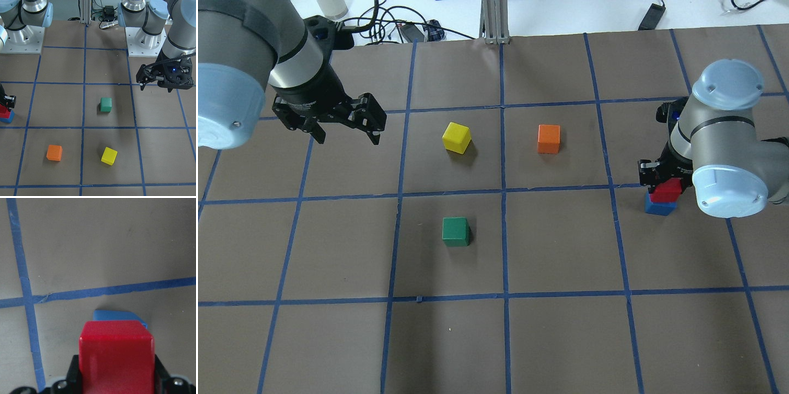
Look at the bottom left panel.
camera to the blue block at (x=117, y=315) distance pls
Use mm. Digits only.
217
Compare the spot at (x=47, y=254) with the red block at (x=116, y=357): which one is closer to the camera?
red block at (x=116, y=357)
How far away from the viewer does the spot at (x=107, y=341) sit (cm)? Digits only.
12.4
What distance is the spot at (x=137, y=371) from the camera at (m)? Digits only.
0.123
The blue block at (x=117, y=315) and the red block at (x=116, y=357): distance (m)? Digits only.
0.096
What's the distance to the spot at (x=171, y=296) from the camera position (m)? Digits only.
0.226
